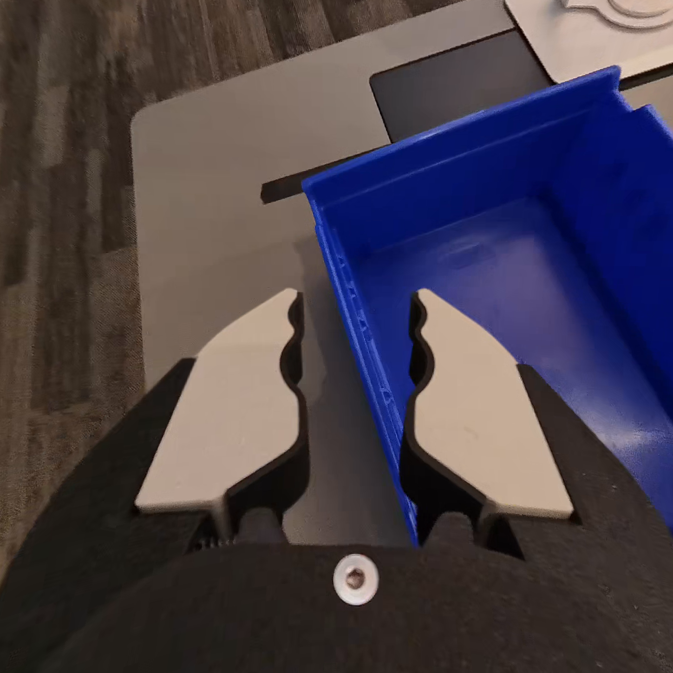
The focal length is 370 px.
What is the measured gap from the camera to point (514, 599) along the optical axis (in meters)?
0.048

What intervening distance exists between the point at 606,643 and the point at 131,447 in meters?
0.078

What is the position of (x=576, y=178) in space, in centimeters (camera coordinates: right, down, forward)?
(18.6, -12.3, 27.0)

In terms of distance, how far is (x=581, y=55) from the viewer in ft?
1.085

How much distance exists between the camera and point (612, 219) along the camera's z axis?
0.251 metres

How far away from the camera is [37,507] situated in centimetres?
114.4

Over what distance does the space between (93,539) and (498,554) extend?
6.0 centimetres

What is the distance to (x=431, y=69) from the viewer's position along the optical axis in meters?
0.368

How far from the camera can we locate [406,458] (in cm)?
7.4

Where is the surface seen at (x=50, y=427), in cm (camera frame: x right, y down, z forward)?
(-84.9, 26.7, 120.6)

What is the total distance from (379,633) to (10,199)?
2035mm

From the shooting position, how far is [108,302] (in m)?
1.288

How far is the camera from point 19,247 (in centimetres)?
144.4

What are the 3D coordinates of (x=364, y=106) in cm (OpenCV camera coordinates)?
(3.1, -23.9, 37.2)

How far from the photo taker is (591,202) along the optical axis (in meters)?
0.264

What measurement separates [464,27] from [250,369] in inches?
18.43
